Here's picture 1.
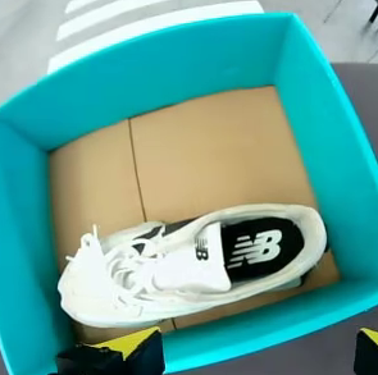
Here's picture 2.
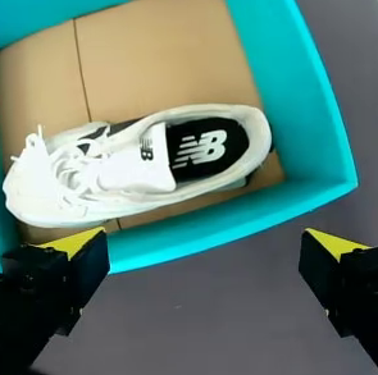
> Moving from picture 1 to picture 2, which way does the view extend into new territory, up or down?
down
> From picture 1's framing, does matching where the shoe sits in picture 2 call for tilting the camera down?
yes
